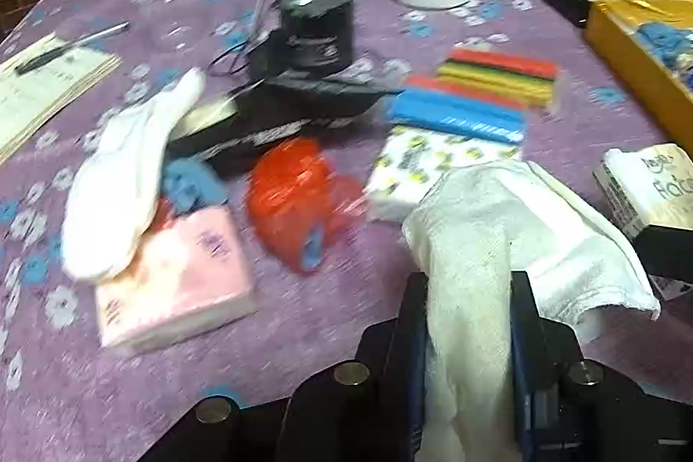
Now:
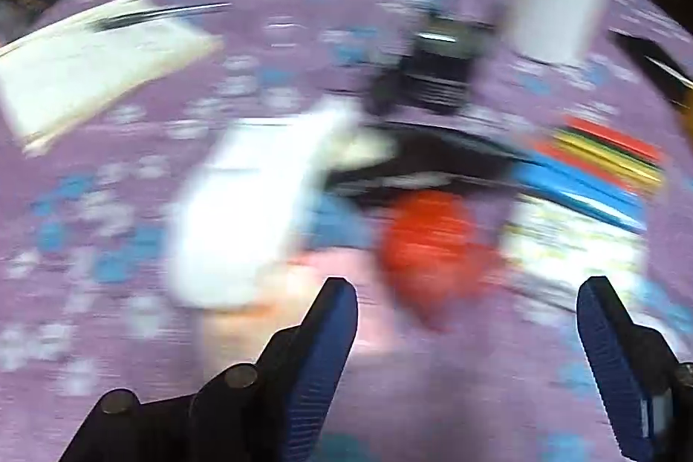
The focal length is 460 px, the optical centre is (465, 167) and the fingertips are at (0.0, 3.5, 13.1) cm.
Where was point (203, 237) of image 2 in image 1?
[78, 214]
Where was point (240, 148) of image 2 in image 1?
[107, 137]
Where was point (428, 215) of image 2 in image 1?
[288, 162]
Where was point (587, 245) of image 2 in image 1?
[458, 164]
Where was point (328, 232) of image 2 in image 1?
[190, 195]
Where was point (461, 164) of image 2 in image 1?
[318, 108]
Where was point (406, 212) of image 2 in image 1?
[268, 163]
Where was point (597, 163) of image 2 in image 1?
[483, 87]
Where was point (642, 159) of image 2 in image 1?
[535, 76]
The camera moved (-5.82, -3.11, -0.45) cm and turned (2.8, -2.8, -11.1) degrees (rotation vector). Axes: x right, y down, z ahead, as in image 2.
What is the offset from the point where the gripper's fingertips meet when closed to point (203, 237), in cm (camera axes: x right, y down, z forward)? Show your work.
In image 1: (78, 214)
Lens distortion: too large to triangulate
Depth ≈ 15.2 cm
Right of the camera ≈ -9.9 cm
Down from the camera ≈ 2.6 cm
From the fingertips = (right, down, depth) - fingertips = (-9.9, 2.6, 15.2) - (0.0, 3.5, 13.1) = (-9.9, -0.9, 2.1) cm
Between the fingers? no
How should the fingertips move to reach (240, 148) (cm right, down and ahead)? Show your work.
In image 1: (107, 137)
Lens distortion: too large to triangulate
Depth ≈ 18.6 cm
Right of the camera ≈ -9.9 cm
Down from the camera ≈ -0.8 cm
From the fingertips = (right, down, depth) - fingertips = (-9.9, -0.8, 18.6) - (0.0, 3.5, 13.1) = (-9.9, -4.3, 5.5) cm
Between the fingers? no
